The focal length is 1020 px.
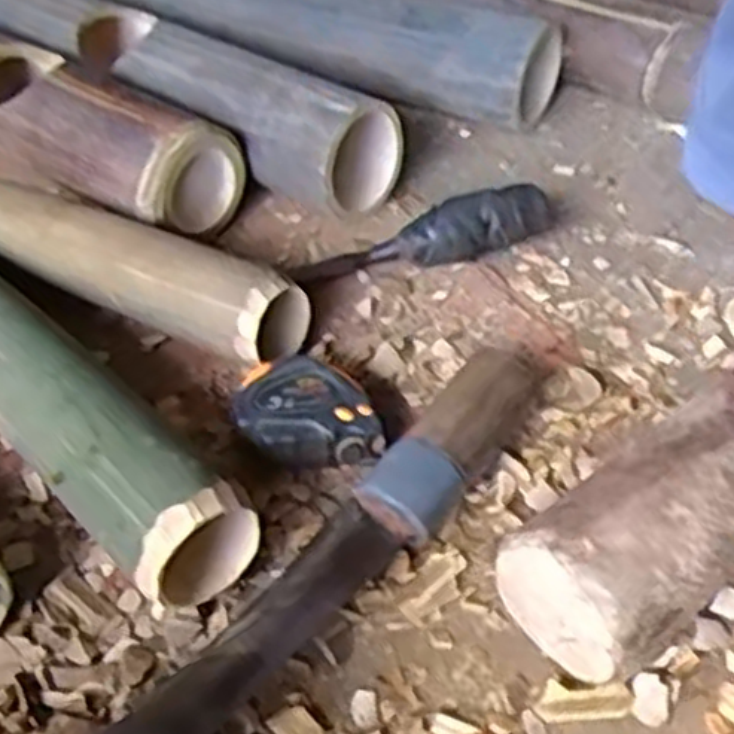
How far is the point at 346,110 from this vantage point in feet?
1.99

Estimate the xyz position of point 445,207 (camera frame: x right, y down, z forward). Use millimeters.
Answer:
(46, -94, 607)

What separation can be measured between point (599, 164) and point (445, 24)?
13.9cm

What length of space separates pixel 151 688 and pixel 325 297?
10.06 inches

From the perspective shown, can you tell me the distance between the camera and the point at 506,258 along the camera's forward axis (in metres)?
0.63

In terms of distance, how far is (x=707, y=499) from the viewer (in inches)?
16.58

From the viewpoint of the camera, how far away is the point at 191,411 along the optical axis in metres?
0.55

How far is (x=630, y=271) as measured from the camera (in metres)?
0.62

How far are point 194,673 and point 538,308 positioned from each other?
28.9cm

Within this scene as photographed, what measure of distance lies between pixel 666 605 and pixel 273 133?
372mm

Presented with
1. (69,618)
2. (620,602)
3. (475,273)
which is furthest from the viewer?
(475,273)

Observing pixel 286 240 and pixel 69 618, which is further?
pixel 286 240

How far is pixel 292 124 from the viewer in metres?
0.62

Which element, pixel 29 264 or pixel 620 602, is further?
pixel 29 264

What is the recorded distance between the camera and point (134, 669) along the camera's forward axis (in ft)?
1.45

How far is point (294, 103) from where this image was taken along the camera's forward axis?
2.047 feet

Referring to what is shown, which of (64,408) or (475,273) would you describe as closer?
(64,408)

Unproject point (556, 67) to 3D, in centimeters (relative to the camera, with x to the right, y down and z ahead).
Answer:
(13.0, -20.7, 71.9)

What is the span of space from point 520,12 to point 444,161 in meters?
0.11

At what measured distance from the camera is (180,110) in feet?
2.07

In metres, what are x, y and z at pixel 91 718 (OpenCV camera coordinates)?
(-0.117, 0.150, 0.426)

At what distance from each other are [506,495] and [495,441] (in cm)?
2.8

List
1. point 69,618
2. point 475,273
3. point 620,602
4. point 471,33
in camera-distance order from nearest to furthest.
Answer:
point 620,602 < point 69,618 < point 475,273 < point 471,33
